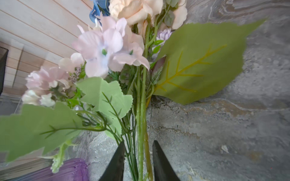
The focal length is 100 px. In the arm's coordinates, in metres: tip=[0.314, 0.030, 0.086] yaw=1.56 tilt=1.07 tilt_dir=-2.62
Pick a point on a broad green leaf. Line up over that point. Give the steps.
Broad green leaf: pixel (201, 62)
Spot straight below the gripper: (136, 146)
Error right in the image ≈ 0.061 m
Error up in the image ≈ 0.083 m
Image right, in the arm's axes = (cos(yaw), sin(yaw)) = (cos(1.56), sin(1.56)) = (0.011, 1.000)
Image up, in the arm's axes = (-sin(yaw), cos(yaw)) = (-1.000, 0.011)
Move = error right × image right + error up × image up = 0.061 × (0.011, 1.000) + 0.083 × (-1.000, 0.011) = (-0.082, 0.062) m
Target = tip + move = (0.314, 0.030) + (-0.082, 0.062) = (0.232, 0.092) m
Length of the move = √((-0.082)² + 0.062²) = 0.103 m
Lined up before moving (within 0.02 m)? 0.103 ≥ 0.02, so no
